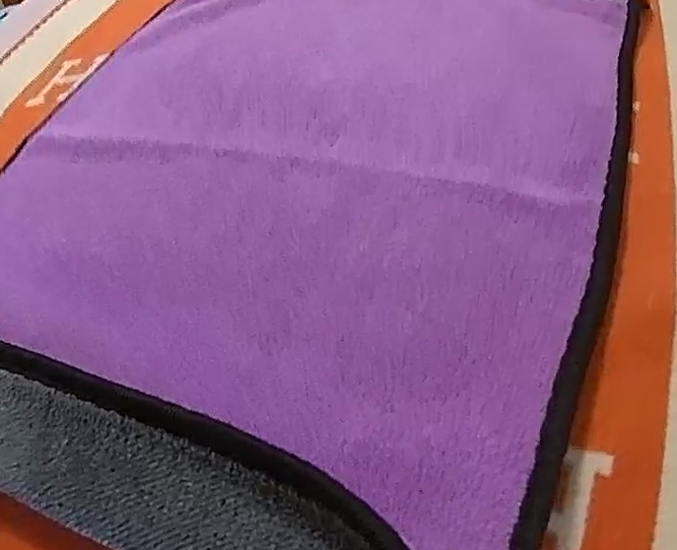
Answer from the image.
Q1. Tell me how far it is between the spot at 437,241 and the spot at 658,65. In centimeters, please. Leave out the unit.
A1. 17.4

Q2. How far does the camera sit from the spot at 166,161, in centimeters? Leave out the unit.
A2. 25.7

Q3. 8 centimeters — is the spot at 466,312 closer than that to the camera? Write 1 for yes and 0 for no.
A3. 0

Q4. For this photo, is the spot at 437,241 or the spot at 598,116 closer to the camera?
A4. spot at 437,241

Q5. how far between the spot at 598,116 and the spot at 0,412
In centimeters, please. Leave out the unit.
A5. 24.7

Q6. So which is further, the spot at 0,412 or the spot at 658,65?
A6. spot at 658,65

Q7. Estimate the camera's range to the spot at 498,42. In centimeters, please. Leave out the unit.
A7. 27.7

